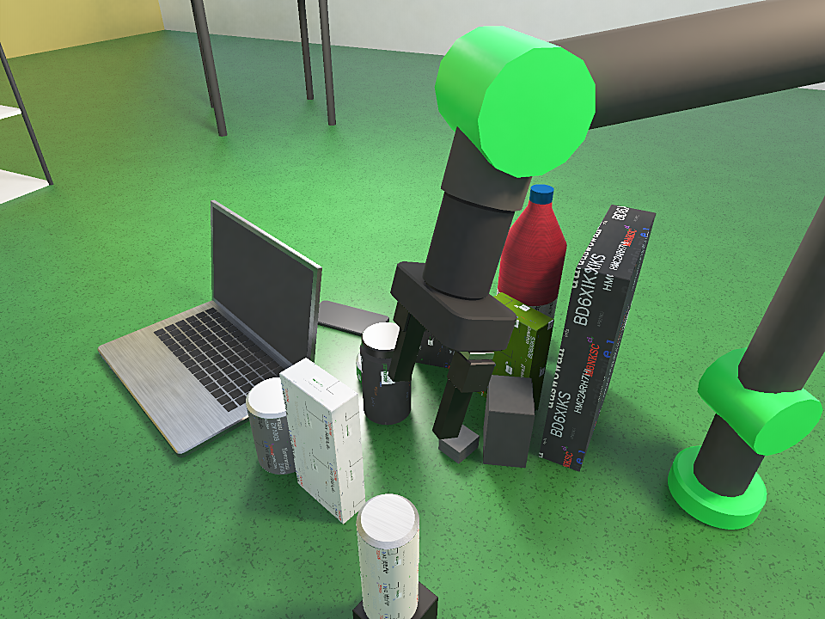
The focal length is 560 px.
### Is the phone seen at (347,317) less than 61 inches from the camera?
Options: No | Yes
Yes

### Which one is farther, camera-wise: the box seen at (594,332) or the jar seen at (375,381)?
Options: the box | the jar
the jar

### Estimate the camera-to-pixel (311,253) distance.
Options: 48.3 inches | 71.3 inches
48.3 inches

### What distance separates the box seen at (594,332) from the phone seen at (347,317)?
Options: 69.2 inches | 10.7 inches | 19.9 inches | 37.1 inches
19.9 inches

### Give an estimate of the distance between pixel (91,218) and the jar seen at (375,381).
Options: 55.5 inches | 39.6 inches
39.6 inches

